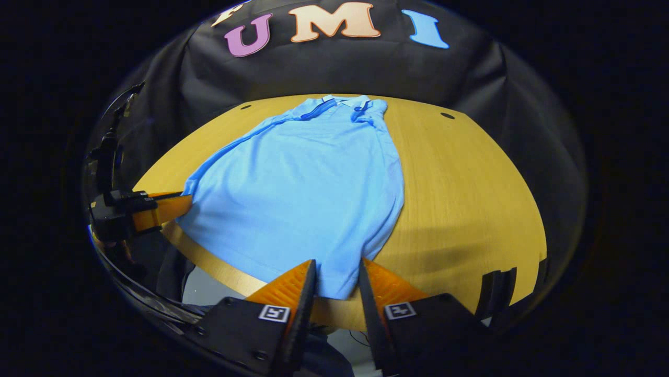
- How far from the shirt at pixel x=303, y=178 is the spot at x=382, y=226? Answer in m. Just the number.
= 0.128
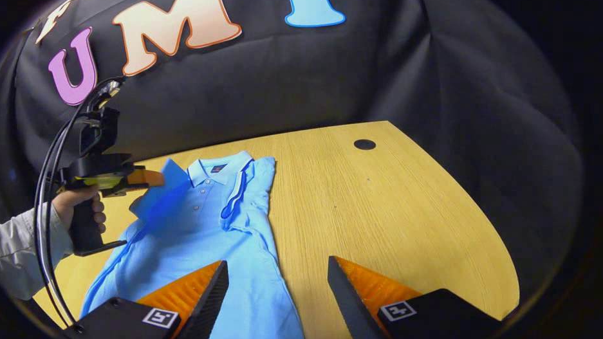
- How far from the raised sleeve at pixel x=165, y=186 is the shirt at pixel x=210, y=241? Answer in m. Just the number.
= 0.175
